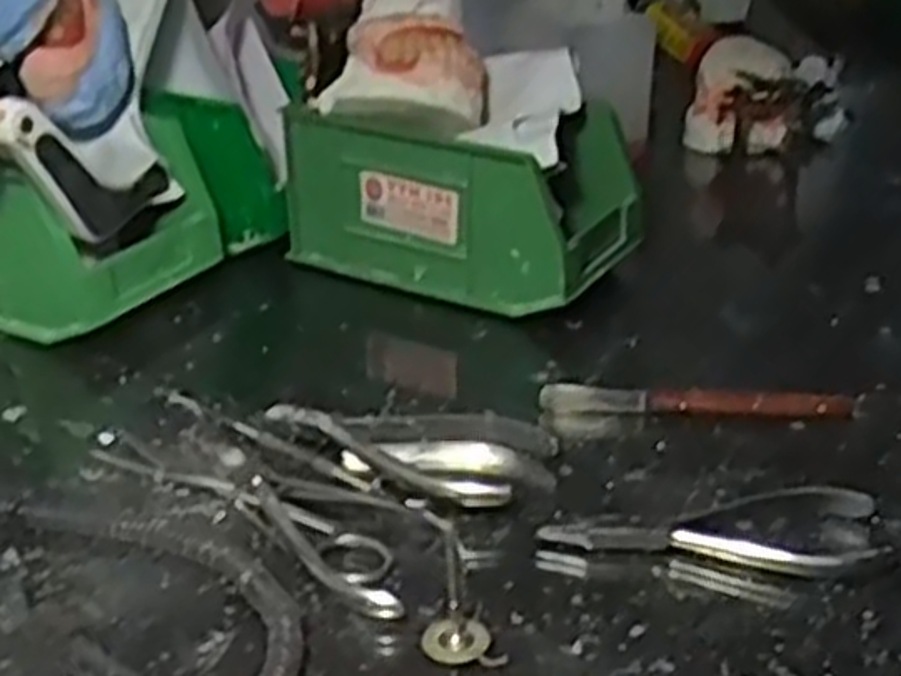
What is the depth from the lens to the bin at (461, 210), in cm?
66.1
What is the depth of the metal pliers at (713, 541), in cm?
45.4
